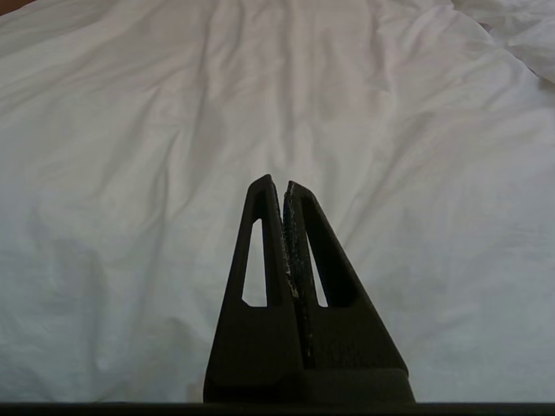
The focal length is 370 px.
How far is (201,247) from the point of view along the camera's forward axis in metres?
0.378

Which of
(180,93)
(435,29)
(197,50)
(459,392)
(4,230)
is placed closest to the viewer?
(459,392)

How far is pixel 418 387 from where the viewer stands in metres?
0.351

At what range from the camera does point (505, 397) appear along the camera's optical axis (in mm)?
325

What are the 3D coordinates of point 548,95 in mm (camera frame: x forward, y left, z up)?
(619, -431, 180)

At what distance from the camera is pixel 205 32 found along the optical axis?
82.6 cm

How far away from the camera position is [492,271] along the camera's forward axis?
1.213ft

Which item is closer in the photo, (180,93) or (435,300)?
(435,300)

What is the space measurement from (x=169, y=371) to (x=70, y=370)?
11.5cm

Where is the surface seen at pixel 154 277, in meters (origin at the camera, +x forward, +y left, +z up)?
(0.376, 0.128, -0.071)

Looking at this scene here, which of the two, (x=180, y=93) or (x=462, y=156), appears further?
(x=180, y=93)

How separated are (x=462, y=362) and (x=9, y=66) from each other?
74.5 cm

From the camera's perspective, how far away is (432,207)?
1.295ft

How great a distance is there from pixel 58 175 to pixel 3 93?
0.689 feet

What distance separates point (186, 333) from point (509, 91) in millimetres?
629

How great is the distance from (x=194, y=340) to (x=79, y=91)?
0.418 meters

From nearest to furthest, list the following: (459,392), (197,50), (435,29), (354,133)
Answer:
1. (459,392)
2. (354,133)
3. (197,50)
4. (435,29)

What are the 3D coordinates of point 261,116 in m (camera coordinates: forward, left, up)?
(0.507, 0.024, 0.124)

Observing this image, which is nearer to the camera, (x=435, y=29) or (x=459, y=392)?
(x=459, y=392)

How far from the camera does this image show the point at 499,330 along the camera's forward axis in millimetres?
354

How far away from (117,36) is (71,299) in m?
0.629

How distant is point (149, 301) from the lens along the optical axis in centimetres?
37.4

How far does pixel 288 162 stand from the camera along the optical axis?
1.442 ft
